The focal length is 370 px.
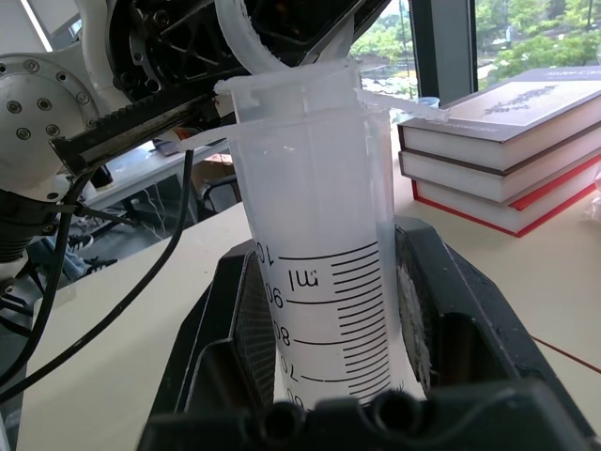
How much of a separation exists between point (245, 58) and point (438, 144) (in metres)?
0.391

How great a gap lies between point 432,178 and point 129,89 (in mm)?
403

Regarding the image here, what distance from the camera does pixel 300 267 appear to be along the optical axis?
8.1 cm

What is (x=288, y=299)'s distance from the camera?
85 mm

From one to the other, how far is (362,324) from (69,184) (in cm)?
19.8

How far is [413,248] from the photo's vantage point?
0.259ft

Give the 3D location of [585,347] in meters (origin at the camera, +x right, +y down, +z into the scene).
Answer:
(0.216, 0.092, 0.274)

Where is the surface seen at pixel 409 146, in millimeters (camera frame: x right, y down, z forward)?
(143, -99, 468)

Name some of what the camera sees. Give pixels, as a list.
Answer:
- clear barrel (315, 244)

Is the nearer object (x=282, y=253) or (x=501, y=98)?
(x=282, y=253)

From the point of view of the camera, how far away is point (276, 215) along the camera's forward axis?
8.0cm

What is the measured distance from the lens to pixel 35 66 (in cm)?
15.9

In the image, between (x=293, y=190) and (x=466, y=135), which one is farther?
(x=466, y=135)

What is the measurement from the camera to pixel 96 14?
114 mm

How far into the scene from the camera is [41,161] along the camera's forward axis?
0.174 metres

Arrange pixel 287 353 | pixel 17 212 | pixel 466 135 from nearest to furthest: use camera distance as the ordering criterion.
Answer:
pixel 287 353 < pixel 17 212 < pixel 466 135

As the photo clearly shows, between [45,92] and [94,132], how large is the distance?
9.8 cm

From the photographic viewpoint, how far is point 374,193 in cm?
8.1
